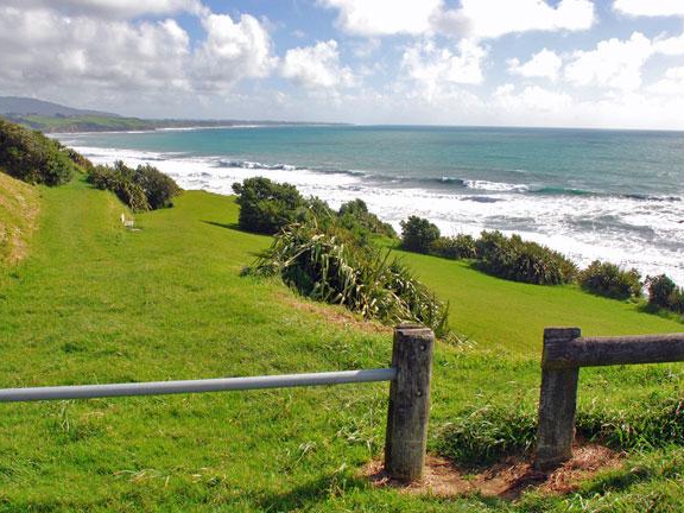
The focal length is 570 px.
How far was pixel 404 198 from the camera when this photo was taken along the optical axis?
50528mm

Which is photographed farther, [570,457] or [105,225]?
[105,225]

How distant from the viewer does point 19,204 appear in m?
17.4

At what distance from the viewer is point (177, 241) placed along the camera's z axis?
1628 cm

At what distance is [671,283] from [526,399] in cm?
1880

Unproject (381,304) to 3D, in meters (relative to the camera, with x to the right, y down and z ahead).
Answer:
(0.76, 0.93, 11.04)

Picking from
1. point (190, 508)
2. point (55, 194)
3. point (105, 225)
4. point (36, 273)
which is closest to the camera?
point (190, 508)

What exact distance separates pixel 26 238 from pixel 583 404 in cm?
1404

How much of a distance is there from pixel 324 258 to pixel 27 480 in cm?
766

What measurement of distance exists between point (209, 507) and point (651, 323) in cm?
1841

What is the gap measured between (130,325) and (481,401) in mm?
5325

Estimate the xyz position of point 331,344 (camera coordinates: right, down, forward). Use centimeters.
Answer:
(-13, 112, 720)

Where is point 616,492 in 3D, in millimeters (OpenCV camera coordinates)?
(1790, 1538, 3782)

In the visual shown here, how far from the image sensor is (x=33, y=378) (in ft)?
21.5

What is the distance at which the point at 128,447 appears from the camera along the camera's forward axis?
471 centimetres

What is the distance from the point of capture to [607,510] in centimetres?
359

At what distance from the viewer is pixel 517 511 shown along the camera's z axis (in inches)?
146

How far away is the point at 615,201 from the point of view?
48.8 metres

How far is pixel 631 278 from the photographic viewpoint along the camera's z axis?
22685 mm

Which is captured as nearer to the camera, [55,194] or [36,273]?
[36,273]

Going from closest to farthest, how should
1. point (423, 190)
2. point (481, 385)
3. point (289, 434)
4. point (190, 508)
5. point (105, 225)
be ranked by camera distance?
point (190, 508) < point (289, 434) < point (481, 385) < point (105, 225) < point (423, 190)

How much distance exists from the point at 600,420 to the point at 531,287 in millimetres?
18440

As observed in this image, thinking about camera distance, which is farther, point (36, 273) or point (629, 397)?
point (36, 273)
